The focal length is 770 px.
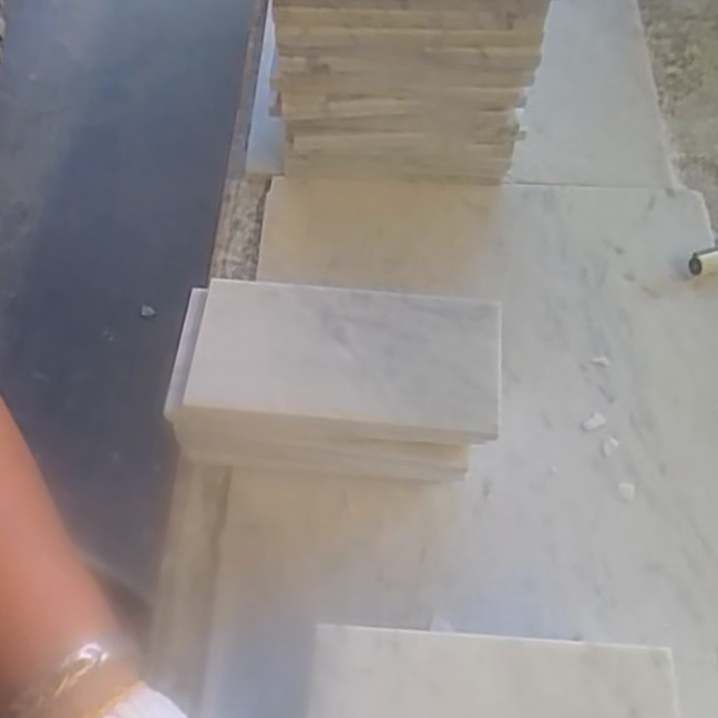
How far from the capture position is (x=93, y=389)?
4.287 ft

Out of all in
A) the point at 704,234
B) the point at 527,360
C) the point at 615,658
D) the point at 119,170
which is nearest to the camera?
the point at 615,658

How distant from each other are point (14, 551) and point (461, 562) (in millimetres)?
222

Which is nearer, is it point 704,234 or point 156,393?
point 704,234

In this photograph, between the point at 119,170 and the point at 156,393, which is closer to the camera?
the point at 156,393

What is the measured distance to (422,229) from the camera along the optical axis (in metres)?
0.526

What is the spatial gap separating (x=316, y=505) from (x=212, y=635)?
0.280ft

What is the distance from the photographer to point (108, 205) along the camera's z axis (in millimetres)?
1416

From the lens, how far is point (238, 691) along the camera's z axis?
1.259ft

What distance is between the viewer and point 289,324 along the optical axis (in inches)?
15.35

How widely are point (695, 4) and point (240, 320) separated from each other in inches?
20.14

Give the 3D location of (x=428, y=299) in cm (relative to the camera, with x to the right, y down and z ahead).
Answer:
(3.6, -3.1, 40.1)

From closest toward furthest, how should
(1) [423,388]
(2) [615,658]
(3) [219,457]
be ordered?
(2) [615,658] → (1) [423,388] → (3) [219,457]

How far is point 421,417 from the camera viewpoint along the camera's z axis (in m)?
0.367

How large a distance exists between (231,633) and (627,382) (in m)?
0.267

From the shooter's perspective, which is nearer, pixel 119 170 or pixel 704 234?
pixel 704 234

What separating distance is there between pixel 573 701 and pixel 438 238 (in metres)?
0.309

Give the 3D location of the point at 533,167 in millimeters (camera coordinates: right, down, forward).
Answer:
(121, -132, 539)

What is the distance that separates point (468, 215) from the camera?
0.526m

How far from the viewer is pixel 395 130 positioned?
48.8 centimetres

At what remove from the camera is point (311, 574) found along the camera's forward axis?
1.338ft

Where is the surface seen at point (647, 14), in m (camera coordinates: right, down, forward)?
(0.238, -0.283, 0.643)

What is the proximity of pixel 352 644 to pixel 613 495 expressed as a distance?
0.181m
